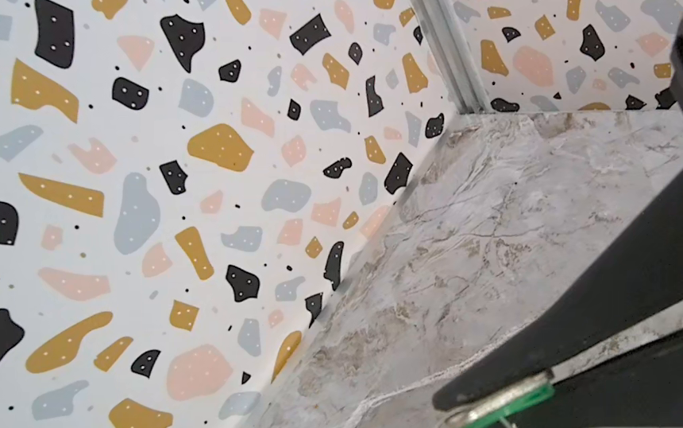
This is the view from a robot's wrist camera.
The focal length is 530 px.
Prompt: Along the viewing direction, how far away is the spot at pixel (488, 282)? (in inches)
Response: 20.4 in

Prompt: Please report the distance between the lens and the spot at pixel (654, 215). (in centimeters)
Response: 8.4 cm

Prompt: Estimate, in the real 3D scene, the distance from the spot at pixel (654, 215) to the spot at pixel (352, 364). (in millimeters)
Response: 483 mm

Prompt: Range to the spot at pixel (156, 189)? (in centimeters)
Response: 54.6 cm

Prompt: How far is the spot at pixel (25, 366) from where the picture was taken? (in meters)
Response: 0.486 m

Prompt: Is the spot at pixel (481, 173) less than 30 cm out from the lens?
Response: no

